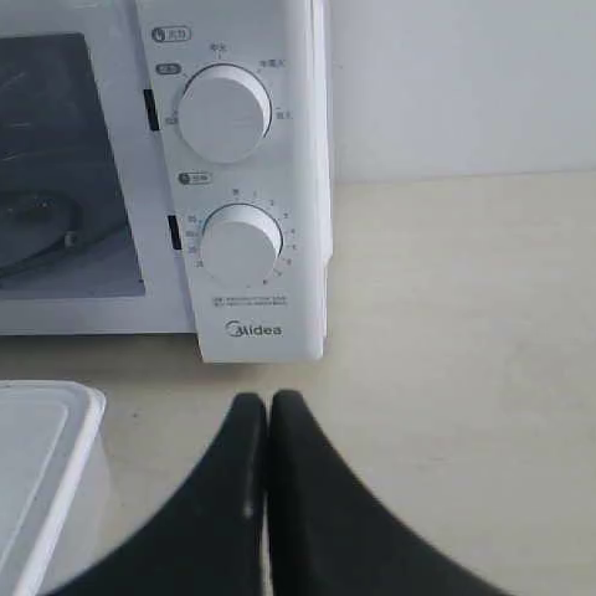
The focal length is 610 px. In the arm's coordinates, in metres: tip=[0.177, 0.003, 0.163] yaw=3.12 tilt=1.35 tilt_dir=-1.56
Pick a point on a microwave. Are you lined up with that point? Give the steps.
Microwave: at (230, 186)
Spot straight below the gripper: below the picture
Offset right in the picture ≈ -0.026 m
Offset up in the picture ≈ 0.220 m
Picture right, in the arm's axes = (cos(yaw), sin(yaw)) = (cos(3.12), sin(3.12)) = (-1.000, 0.022)
Picture up, in the arm's axes = (-sin(yaw), cos(yaw)) = (-0.022, -1.000)
Move = offset right × picture right + offset up × picture up = -0.026 × (-1.000, 0.022) + 0.220 × (-0.022, -1.000) = (0.021, -0.221) m
New position = tip + move = (0.177, 0.003) + (0.021, -0.221) = (0.198, -0.218) m
Distance to move = √(0.021² + (-0.221)²) = 0.222 m
Lined up (within 0.02 m)? 0.222 ≥ 0.02, so no
